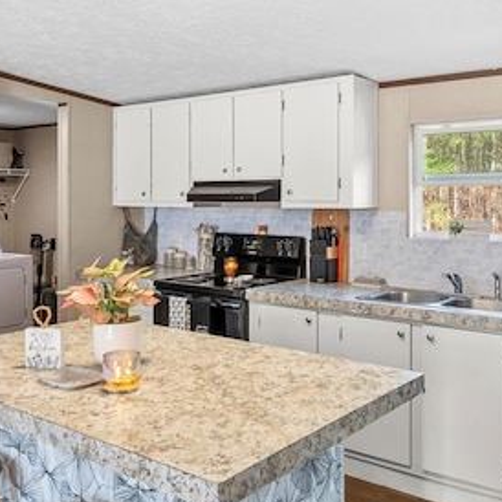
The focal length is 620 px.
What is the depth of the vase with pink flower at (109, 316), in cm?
192.4
